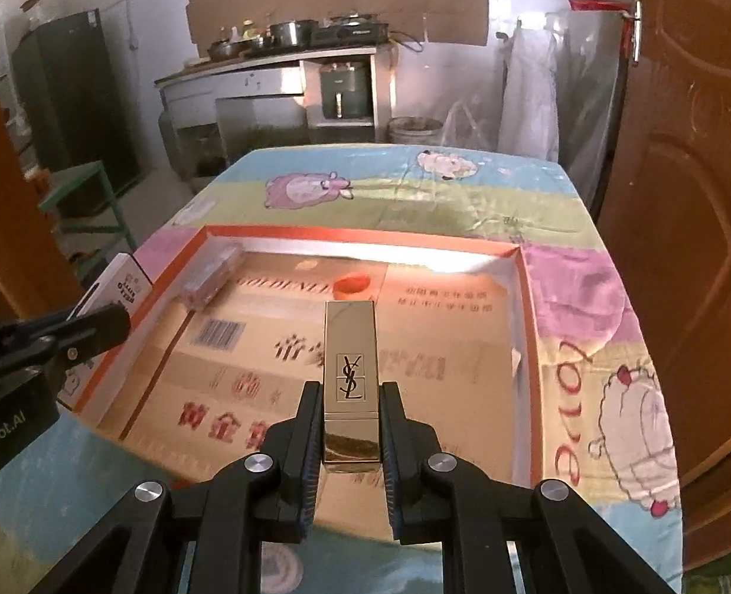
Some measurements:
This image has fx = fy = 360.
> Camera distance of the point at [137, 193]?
approx. 2137 millimeters
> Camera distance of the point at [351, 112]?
approx. 1577 millimeters
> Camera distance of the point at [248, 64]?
approx. 1352 millimeters
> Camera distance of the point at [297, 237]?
approx. 323 millimeters
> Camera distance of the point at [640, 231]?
approx. 664 millimeters
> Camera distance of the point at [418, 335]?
approx. 254 millimeters
